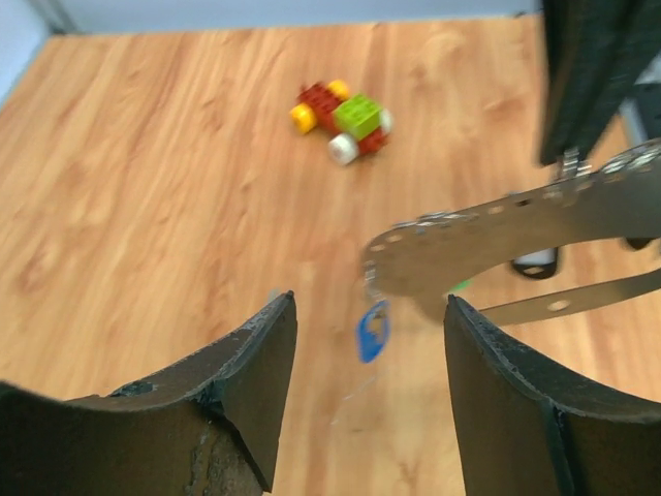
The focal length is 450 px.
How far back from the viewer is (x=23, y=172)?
1.681 ft

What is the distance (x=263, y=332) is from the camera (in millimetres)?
109

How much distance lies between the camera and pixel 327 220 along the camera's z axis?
0.411 m

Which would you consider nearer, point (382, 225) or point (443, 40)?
point (382, 225)

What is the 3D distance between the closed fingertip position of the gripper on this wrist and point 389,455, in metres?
0.197

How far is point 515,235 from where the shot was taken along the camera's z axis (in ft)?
0.537

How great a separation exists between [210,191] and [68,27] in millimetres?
441

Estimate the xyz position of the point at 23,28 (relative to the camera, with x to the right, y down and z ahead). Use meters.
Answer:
(-0.413, -0.297, 0.645)

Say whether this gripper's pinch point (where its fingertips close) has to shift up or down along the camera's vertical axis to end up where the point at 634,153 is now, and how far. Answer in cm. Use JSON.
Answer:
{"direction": "up", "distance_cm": 5.0}

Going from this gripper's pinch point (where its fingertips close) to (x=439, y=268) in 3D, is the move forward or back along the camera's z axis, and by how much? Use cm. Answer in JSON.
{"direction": "forward", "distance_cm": 3.4}

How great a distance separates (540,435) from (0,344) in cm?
46.1

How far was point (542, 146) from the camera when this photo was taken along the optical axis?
5.62 inches

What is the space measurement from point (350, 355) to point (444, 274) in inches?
6.86

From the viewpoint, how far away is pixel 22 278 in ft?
1.427

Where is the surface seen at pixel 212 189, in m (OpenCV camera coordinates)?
(-0.115, -0.057, 0.454)

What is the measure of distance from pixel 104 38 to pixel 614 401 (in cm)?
72.8

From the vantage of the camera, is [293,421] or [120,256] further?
[120,256]

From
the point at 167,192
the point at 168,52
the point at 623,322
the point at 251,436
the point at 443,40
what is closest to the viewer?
the point at 251,436

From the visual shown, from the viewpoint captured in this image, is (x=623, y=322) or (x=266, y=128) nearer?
(x=623, y=322)

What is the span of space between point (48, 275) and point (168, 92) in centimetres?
24.6

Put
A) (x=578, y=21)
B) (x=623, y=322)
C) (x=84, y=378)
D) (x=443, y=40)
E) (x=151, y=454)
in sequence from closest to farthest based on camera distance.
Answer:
(x=151, y=454) → (x=578, y=21) → (x=623, y=322) → (x=84, y=378) → (x=443, y=40)

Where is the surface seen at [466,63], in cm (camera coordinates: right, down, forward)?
(15.3, -20.8, 49.2)

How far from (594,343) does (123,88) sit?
22.59 inches

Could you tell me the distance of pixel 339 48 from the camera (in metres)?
0.541

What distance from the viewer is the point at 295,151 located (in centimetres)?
46.2

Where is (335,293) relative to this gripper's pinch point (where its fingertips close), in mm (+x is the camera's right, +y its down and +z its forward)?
(-9, 19, 223)

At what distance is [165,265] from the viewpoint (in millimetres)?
416
